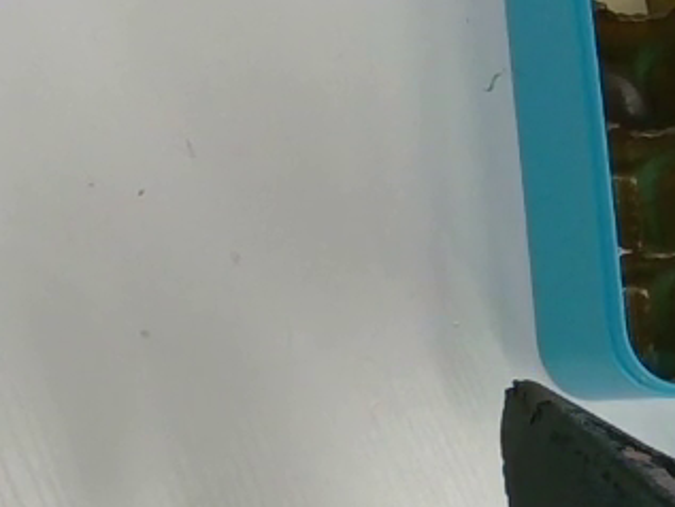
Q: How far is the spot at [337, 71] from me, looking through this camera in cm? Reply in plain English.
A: 35.8 centimetres.
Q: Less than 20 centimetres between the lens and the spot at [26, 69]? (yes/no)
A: No
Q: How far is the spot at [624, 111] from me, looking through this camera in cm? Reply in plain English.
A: Roughly 34.6 centimetres from the viewpoint.
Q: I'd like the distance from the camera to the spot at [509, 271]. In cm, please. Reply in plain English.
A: The camera is 35.7 centimetres from the spot at [509, 271].
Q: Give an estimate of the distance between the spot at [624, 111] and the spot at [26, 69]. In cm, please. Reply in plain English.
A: Estimated: 21.9 centimetres.
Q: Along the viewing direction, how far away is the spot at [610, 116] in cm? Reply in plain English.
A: Looks like 34.4 centimetres.
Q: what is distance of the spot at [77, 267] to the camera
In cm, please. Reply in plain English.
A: That's 32.5 centimetres.
